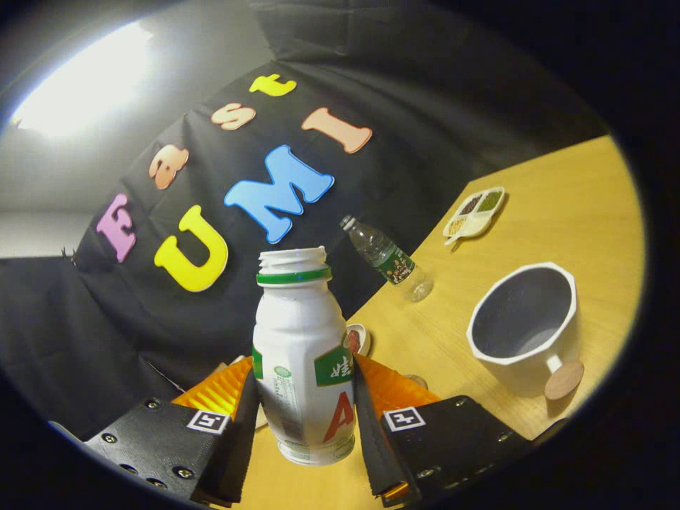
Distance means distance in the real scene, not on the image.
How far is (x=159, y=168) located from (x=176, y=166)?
0.111 metres

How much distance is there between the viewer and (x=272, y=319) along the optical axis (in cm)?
9.8

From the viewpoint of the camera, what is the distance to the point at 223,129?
0.798 meters

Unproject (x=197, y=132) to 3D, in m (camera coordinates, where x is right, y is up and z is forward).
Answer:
(-0.634, 0.677, 0.794)

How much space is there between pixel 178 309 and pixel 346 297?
67.4 centimetres

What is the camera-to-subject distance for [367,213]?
0.803 metres

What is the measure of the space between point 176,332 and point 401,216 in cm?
103.7

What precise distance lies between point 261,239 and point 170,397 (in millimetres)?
912

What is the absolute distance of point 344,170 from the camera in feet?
2.641

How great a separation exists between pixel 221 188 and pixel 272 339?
88.6cm

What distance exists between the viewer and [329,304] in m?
0.107

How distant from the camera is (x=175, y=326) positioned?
737 millimetres

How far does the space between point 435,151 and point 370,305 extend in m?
0.723

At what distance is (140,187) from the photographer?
77.3 centimetres

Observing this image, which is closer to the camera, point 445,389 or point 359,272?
point 445,389

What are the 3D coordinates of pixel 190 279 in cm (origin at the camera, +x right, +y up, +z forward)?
(-57.6, -10.6, 76.5)

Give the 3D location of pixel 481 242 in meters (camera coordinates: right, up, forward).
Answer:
(0.274, 0.030, 0.388)

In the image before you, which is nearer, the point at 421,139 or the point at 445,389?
the point at 445,389

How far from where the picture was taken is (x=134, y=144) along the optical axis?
775 millimetres

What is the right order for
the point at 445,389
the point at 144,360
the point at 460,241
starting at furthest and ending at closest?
the point at 144,360 > the point at 460,241 > the point at 445,389

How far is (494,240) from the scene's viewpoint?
35.2 cm

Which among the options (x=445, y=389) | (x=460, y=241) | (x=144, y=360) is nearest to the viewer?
(x=445, y=389)

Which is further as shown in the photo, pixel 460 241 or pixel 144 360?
pixel 144 360
